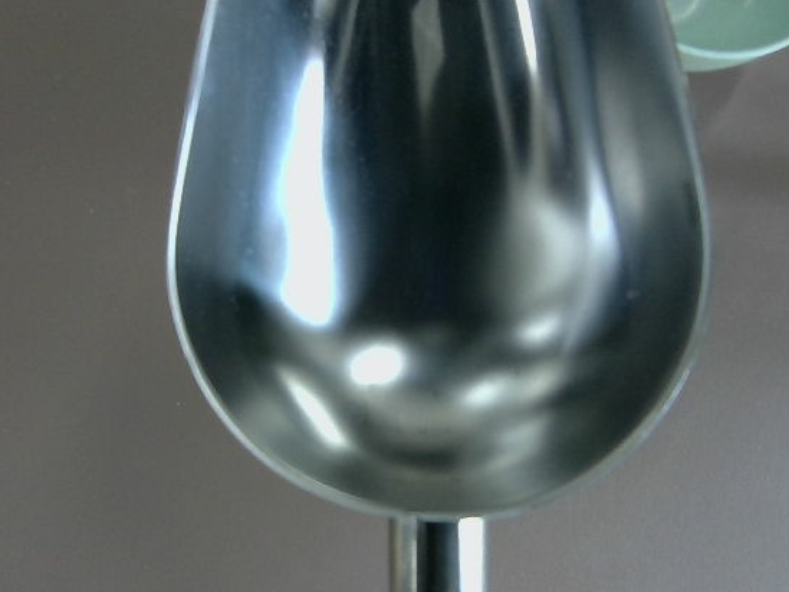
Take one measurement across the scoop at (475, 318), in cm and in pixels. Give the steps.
Physical span: about 12.9 cm
Edges: (176, 318), (699, 318)
Span in pixels = 699 - 176 = 523 px
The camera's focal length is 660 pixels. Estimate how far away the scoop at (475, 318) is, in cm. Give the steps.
Distance = focal length * physical span / span in pixels = 660 * 12.9 / 523 = 16.3 cm
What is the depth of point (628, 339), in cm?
16.4
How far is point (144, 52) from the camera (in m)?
0.344
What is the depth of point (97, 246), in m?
0.335
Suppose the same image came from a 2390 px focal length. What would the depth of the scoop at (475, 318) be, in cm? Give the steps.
Distance = focal length * physical span / span in pixels = 2390 * 12.9 / 523 = 59.0 cm
